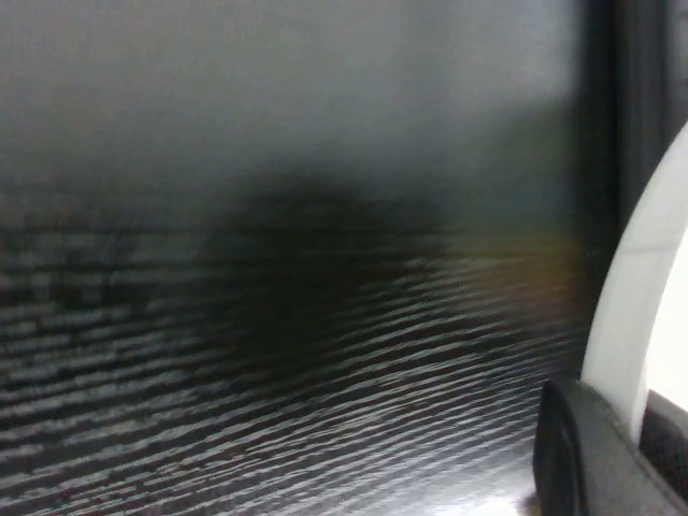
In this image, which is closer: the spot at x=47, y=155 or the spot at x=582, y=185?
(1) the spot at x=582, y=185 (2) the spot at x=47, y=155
2
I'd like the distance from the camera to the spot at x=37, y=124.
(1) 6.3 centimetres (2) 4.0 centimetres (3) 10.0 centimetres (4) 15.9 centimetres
4
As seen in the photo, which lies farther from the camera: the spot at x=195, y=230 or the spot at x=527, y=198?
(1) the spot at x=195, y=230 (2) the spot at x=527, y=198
2
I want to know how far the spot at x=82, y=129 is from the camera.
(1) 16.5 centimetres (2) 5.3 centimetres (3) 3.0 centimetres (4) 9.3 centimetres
1
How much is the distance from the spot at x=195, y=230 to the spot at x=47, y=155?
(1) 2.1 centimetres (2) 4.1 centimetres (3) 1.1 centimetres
2
